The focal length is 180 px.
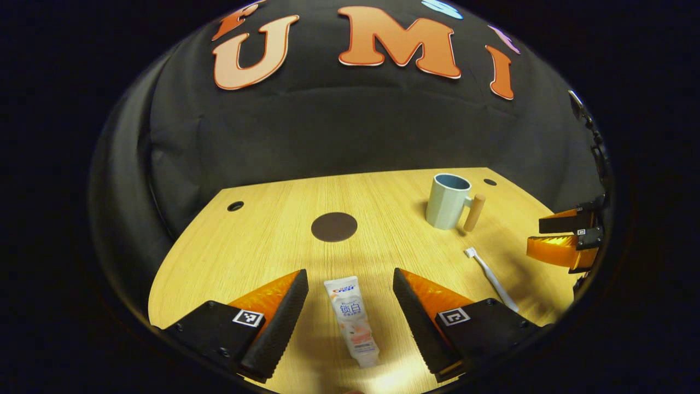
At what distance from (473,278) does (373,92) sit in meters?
0.547

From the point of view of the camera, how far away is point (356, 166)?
55.8cm

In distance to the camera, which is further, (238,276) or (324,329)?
(238,276)

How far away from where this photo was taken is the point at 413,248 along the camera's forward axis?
0.914 ft

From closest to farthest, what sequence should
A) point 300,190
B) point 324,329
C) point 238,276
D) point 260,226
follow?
point 324,329 < point 238,276 < point 260,226 < point 300,190

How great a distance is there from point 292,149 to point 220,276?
0.434 meters

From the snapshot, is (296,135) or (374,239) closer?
(374,239)

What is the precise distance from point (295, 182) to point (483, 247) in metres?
0.542

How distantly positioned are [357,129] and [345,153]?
0.310 ft

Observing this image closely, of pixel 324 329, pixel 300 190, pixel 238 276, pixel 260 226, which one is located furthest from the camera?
pixel 300 190

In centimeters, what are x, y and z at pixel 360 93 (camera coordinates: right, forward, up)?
(3.0, 40.4, 34.4)

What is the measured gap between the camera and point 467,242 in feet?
0.881

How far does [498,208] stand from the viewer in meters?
0.340

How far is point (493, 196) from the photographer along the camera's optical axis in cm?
39.6

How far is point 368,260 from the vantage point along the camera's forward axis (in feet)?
0.876

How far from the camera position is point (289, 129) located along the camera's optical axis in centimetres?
45.0

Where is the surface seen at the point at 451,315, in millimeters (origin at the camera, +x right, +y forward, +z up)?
(56, 63, -71)

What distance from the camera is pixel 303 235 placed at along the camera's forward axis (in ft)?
1.083

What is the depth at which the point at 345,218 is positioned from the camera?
36.6cm

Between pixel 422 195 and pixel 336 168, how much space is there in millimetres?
286

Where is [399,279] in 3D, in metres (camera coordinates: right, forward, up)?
(0.041, 0.127, -0.073)

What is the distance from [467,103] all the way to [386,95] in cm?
30.0

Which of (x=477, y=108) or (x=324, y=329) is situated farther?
(x=477, y=108)
